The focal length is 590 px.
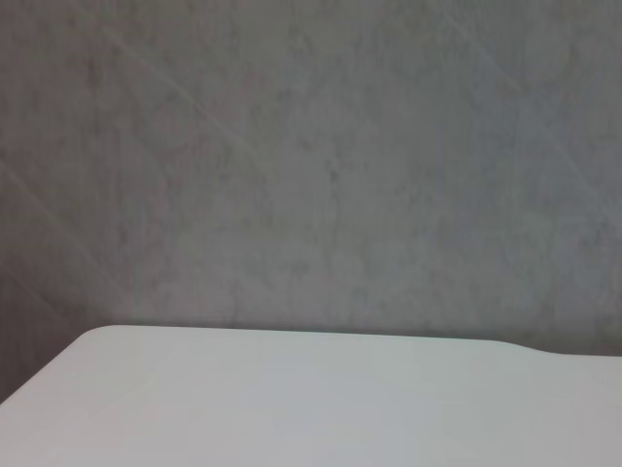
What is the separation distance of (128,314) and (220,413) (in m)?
0.204

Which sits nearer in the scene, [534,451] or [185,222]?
[534,451]

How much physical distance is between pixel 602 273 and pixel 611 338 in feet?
0.210

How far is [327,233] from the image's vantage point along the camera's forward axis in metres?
0.541

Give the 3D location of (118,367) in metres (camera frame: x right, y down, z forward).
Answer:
(-0.152, 0.107, 0.487)

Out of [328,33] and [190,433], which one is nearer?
[190,433]

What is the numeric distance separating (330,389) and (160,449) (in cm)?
13.8

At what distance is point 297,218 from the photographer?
0.540 m

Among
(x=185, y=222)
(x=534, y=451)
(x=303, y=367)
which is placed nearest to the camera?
(x=534, y=451)

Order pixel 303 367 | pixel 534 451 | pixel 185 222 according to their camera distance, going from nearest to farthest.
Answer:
pixel 534 451 < pixel 303 367 < pixel 185 222

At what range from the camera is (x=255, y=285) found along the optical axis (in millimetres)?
561

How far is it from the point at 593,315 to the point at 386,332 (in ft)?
0.611

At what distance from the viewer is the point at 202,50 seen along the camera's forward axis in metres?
0.508

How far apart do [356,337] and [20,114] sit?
366 mm

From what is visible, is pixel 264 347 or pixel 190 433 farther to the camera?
pixel 264 347

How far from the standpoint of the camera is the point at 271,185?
0.534 meters

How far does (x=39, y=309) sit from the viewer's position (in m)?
0.587

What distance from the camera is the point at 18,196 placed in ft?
1.829

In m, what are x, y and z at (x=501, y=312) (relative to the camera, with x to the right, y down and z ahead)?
(0.182, 0.071, 0.549)

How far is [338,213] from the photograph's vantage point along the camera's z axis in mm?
536

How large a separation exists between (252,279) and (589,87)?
0.334 m

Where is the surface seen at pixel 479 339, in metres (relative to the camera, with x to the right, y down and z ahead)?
(0.164, 0.097, 0.558)

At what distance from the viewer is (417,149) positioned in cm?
51.5
